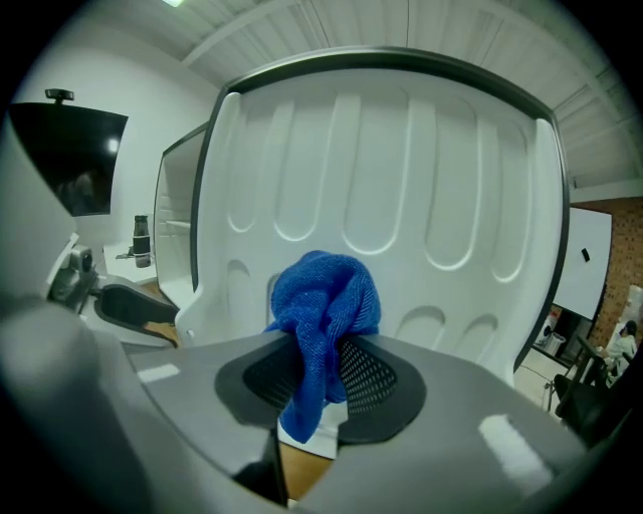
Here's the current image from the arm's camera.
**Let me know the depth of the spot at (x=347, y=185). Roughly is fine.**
I'd estimate 0.11 meters.

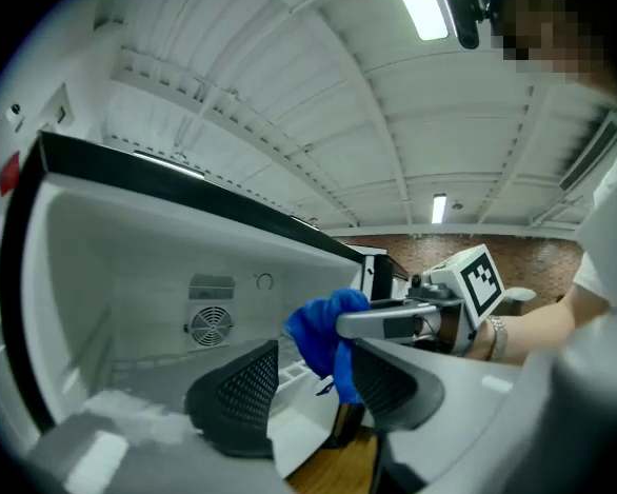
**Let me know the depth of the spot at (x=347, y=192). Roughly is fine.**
I'd estimate 3.08 meters.

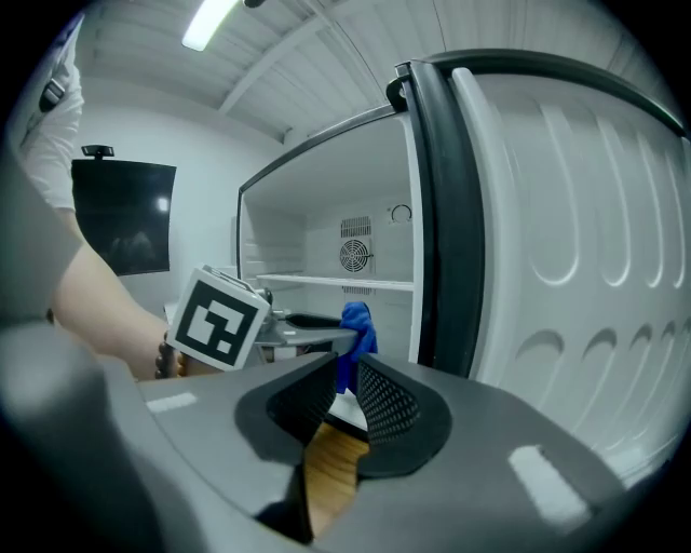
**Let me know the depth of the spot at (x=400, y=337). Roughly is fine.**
I'd estimate 0.37 meters.

